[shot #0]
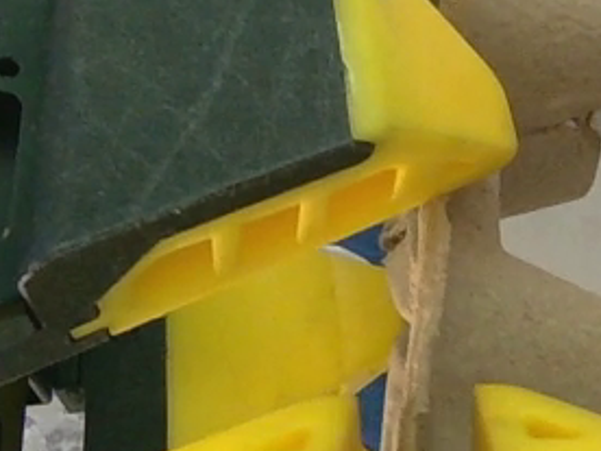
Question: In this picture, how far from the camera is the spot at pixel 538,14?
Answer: 14.1 cm.

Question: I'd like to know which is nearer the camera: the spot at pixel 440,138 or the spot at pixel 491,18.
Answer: The spot at pixel 440,138.

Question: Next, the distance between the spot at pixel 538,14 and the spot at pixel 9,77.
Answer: 8.7 cm.

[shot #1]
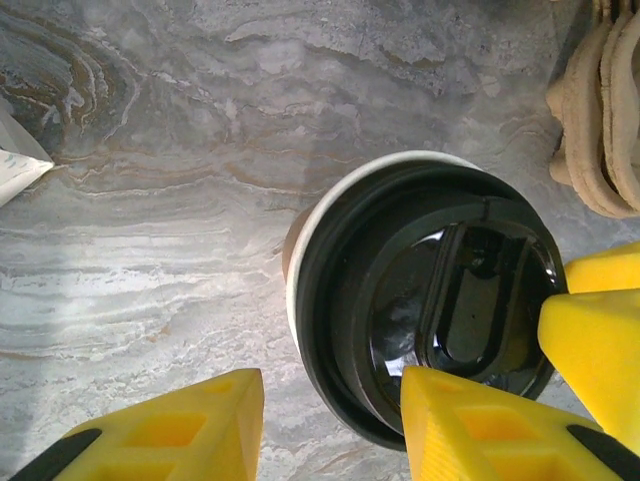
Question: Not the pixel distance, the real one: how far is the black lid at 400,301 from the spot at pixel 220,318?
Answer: 12.4 cm.

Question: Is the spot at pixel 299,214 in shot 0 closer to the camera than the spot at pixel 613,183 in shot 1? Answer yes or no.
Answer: Yes.

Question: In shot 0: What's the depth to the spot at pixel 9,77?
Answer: 10.1 cm.

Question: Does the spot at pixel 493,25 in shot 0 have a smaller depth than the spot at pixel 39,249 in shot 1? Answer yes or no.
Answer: Yes.

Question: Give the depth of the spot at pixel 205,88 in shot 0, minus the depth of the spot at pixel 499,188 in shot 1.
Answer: -2.0 cm.

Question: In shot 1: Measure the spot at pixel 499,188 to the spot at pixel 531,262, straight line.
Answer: 2.3 cm.

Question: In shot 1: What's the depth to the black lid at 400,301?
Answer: 10.4 cm.

